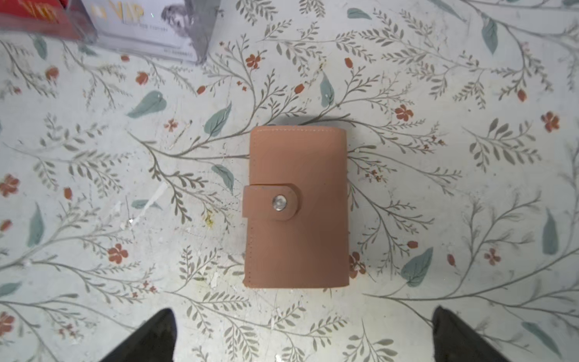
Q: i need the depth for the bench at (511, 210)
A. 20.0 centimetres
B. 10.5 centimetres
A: A
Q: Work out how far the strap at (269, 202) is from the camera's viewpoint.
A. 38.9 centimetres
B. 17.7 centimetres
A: B
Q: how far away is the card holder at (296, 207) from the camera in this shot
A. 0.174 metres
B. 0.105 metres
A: A
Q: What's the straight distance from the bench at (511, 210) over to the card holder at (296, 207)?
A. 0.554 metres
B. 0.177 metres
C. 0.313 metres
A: B
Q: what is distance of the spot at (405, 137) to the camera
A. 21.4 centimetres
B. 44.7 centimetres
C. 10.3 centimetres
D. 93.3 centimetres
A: A
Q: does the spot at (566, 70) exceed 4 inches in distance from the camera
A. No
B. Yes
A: B
